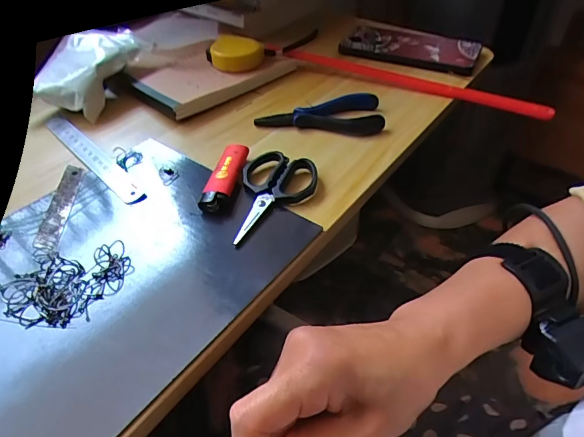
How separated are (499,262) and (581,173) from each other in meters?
1.377

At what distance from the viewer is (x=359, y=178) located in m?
0.340

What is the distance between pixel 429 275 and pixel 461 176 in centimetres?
33.5

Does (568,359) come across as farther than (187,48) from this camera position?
No

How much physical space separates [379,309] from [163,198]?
997 mm

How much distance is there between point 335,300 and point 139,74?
89.8 cm

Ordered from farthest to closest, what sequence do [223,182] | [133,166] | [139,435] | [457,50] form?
1. [457,50]
2. [133,166]
3. [223,182]
4. [139,435]

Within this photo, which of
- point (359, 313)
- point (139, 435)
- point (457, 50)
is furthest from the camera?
point (359, 313)

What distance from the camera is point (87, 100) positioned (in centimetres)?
40.2

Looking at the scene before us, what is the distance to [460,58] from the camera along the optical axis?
48.7 cm

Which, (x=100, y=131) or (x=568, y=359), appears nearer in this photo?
(x=568, y=359)

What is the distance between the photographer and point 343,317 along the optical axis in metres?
1.180

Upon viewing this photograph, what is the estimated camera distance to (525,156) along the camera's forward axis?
1280 millimetres

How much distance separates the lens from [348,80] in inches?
18.88

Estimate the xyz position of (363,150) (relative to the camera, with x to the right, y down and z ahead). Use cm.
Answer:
(6.5, -6.1, 36.5)

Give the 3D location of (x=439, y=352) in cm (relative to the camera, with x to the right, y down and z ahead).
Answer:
(8.8, 8.0, 23.9)

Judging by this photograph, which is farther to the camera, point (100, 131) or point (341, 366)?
point (100, 131)

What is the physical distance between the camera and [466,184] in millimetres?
1255

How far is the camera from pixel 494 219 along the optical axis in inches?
57.57

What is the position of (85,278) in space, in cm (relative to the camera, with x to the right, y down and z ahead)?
(-13.6, 4.0, 26.5)

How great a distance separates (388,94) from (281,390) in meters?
0.355

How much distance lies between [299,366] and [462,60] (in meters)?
0.434

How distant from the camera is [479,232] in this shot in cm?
142.9
